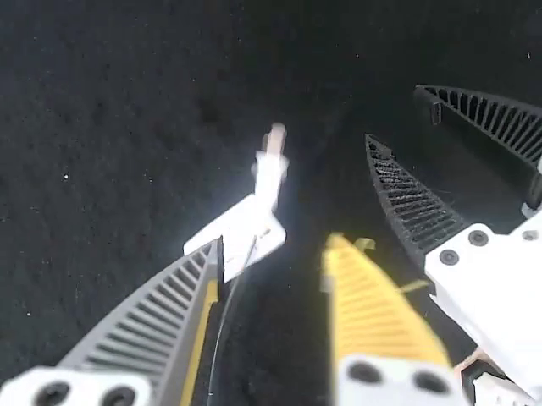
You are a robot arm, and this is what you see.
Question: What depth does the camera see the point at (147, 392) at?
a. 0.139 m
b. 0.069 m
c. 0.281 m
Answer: b

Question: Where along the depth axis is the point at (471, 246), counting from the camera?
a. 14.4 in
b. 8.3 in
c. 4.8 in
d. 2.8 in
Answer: c

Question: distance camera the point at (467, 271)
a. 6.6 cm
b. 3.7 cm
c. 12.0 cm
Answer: c

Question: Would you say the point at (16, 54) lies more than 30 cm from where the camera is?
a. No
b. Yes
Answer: a

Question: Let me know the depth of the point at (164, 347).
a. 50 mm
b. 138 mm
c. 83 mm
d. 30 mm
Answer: c

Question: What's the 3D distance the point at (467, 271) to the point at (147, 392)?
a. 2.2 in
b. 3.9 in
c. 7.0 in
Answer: b

